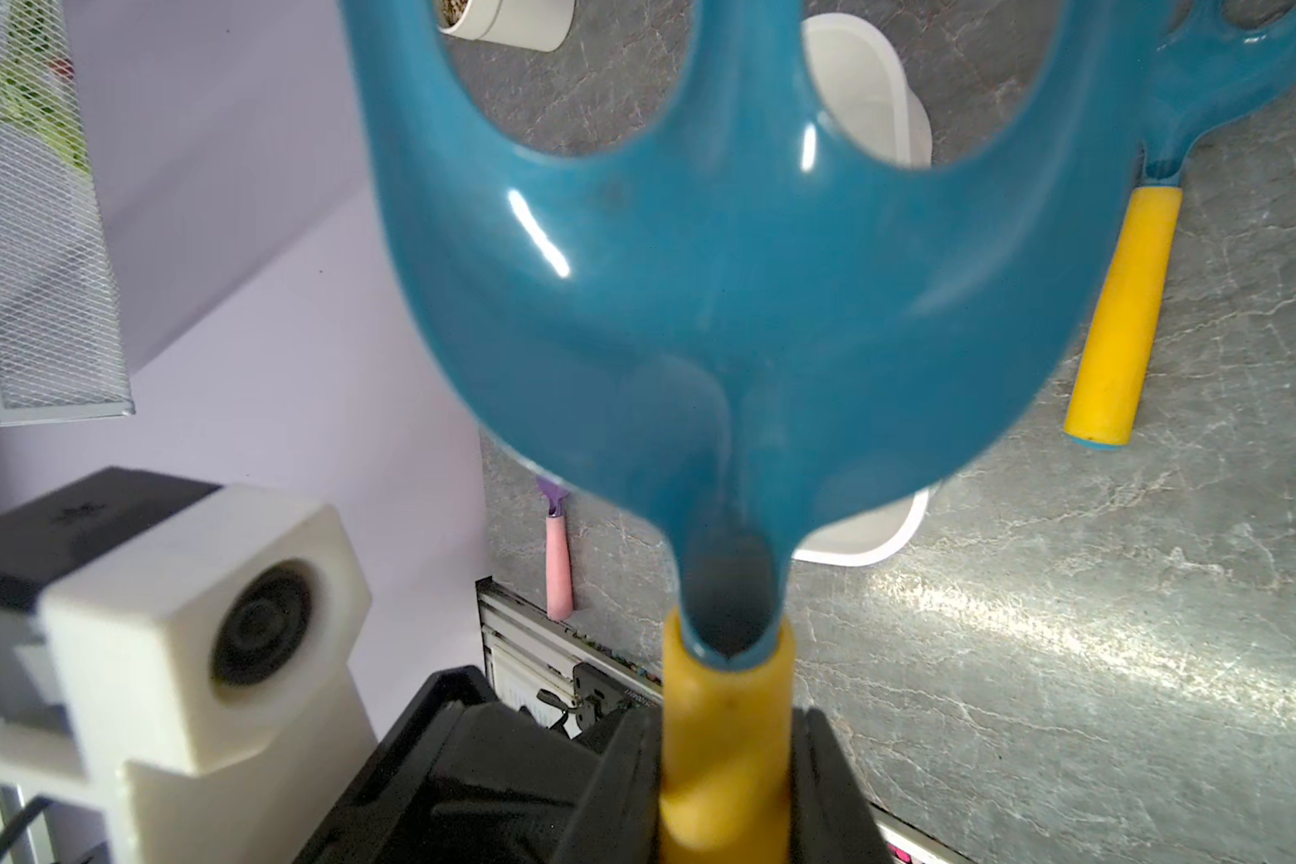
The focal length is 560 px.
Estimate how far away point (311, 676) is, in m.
0.093
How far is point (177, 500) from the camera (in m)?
0.093
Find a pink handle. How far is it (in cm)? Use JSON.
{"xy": [559, 576], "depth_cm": 54.8}
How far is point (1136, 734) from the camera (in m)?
0.266
